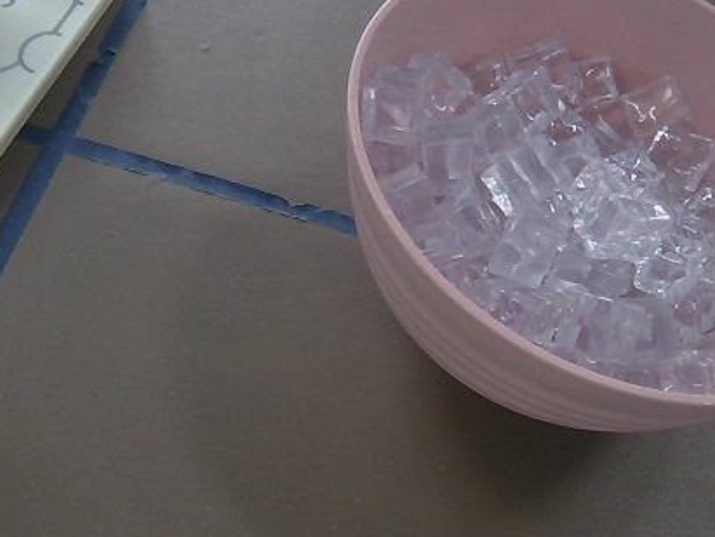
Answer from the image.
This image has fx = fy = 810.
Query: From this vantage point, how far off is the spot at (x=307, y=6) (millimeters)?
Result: The range from the camera to the spot at (x=307, y=6) is 434 mm.
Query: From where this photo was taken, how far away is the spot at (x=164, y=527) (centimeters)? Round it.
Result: From where the picture was taken, the spot at (x=164, y=527) is about 27 cm away.
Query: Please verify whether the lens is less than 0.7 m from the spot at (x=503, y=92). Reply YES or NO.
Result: YES
